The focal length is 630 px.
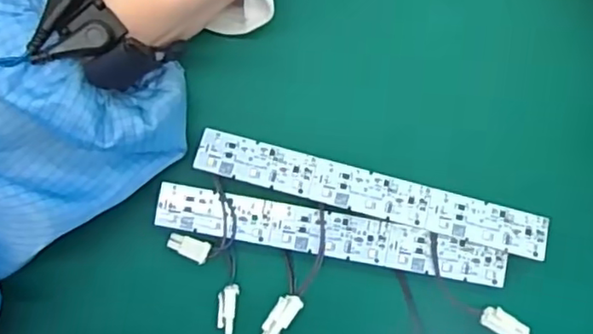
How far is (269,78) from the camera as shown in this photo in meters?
0.344

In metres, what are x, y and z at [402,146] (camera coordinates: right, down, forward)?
(0.059, -0.012, 0.350)

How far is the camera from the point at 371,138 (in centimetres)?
34.9

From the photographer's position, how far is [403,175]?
349mm

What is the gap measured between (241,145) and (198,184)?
0.106 ft

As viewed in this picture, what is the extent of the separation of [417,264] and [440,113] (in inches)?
3.31

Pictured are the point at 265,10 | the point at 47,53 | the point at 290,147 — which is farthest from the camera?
the point at 290,147

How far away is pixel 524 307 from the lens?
34.5 centimetres

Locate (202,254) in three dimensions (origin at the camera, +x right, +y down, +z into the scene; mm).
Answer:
(-52, 48, 347)

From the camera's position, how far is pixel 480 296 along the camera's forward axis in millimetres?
347

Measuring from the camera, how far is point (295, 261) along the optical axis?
0.358 m

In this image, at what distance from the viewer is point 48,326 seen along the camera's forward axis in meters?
0.385

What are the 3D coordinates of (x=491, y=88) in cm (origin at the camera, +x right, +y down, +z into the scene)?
(10.7, -4.3, 34.8)

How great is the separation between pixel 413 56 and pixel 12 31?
0.202m

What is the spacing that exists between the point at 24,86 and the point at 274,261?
6.30 inches

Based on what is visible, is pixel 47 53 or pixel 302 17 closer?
pixel 47 53

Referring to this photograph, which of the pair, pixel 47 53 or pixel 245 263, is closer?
pixel 47 53

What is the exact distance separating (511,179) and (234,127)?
15.6cm

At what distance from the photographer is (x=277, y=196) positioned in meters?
0.343

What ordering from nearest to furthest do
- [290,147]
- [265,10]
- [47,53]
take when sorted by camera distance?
[47,53]
[265,10]
[290,147]

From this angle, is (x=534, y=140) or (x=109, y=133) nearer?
(x=109, y=133)

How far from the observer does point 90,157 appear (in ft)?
1.074

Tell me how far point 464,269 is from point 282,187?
0.109m
